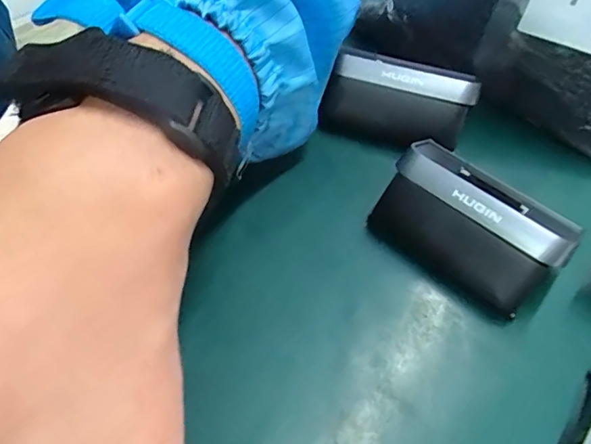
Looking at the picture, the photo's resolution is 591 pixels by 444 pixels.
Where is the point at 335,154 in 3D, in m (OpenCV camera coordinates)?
(0.019, -0.033, 0.248)

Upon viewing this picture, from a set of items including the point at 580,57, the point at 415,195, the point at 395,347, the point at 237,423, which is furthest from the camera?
the point at 580,57

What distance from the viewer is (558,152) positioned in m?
0.256

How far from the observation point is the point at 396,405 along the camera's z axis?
0.173 metres

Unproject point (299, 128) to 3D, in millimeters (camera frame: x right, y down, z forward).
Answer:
(2, -40, 222)

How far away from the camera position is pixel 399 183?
209 millimetres

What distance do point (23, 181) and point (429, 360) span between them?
0.463 feet

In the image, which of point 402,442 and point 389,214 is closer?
point 402,442

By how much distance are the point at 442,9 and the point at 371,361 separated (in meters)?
0.176

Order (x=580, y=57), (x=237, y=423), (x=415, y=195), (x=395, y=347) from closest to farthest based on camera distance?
(x=237, y=423) → (x=395, y=347) → (x=415, y=195) → (x=580, y=57)

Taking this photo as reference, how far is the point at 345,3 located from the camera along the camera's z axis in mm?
218

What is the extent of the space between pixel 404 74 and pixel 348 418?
155mm

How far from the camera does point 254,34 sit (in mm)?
180

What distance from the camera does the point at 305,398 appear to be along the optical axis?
0.568ft

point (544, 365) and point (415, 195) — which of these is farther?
point (415, 195)

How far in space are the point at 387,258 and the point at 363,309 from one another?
2.8 cm

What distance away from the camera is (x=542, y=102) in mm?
250

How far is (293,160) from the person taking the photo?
0.240m

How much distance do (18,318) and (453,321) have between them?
0.486ft

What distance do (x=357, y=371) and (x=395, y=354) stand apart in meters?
0.015

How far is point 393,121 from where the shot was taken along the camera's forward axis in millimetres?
255

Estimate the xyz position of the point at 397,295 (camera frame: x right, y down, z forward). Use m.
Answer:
(0.040, 0.029, 0.200)
